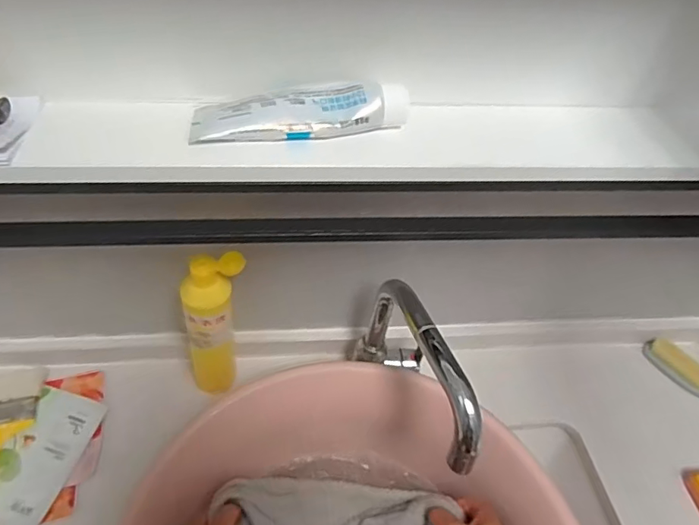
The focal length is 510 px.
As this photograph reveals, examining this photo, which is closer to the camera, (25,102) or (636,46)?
(25,102)

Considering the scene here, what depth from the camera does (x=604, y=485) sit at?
2.185ft

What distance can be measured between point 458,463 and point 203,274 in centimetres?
29.2

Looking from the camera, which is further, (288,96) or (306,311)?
(306,311)

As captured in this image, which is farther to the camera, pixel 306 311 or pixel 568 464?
pixel 568 464

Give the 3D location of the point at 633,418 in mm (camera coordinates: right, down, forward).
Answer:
(395, 214, 784)

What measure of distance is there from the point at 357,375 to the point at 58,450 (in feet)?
1.177

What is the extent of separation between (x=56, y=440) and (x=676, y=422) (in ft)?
2.638

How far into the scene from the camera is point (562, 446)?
791mm

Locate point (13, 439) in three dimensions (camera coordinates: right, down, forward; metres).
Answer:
(-0.394, 0.205, 0.581)

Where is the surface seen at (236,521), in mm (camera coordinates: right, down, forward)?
(-110, 242, 499)

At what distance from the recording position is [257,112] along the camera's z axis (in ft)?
1.211

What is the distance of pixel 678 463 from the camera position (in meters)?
0.753

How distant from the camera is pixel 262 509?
524 millimetres

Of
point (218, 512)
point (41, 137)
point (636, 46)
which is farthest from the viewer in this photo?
point (218, 512)

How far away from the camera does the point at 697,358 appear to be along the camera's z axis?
0.794 meters

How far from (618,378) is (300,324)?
1.547 ft

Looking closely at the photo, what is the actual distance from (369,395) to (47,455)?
379 mm

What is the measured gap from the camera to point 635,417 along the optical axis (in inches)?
30.82

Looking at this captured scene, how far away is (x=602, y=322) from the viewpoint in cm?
80.8

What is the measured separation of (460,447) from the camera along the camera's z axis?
1.500ft

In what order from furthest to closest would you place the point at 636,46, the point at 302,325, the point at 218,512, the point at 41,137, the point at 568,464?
the point at 568,464
the point at 302,325
the point at 218,512
the point at 636,46
the point at 41,137

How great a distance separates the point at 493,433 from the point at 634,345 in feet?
1.153
